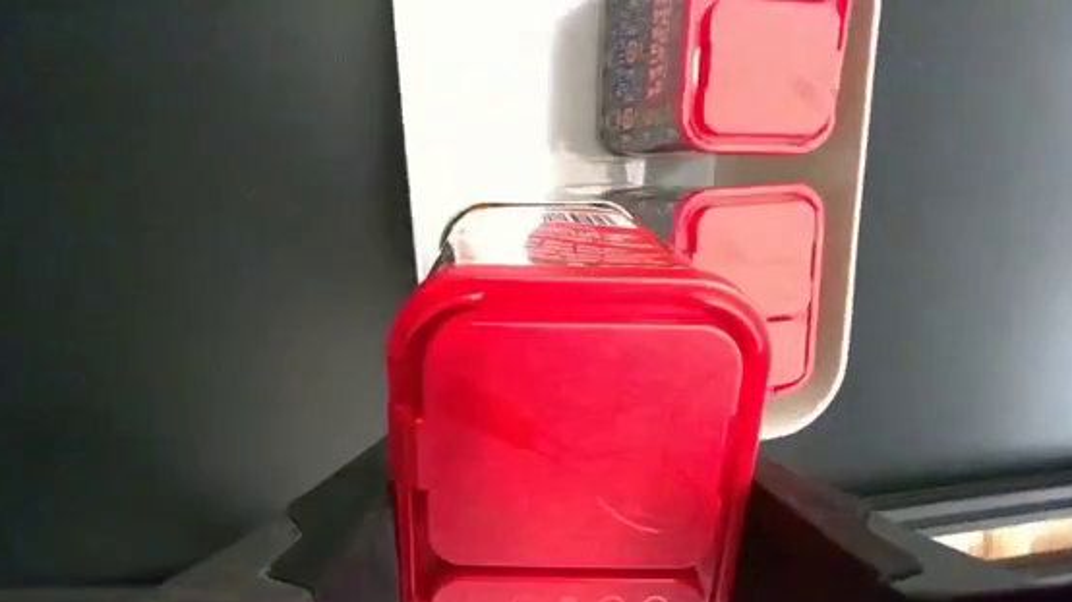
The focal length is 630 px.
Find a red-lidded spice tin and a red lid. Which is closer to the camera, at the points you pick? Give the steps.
Red-lidded spice tin: at (722, 68), depth ≈ 17.2 cm
Red lid: at (579, 374), depth ≈ 7.3 cm
Compare the depths: 7.3 < 17.2
Answer: red lid
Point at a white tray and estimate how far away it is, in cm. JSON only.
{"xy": [498, 57], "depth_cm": 23.5}
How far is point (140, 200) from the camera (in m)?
0.226
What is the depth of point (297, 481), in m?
0.263
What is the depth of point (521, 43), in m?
0.235
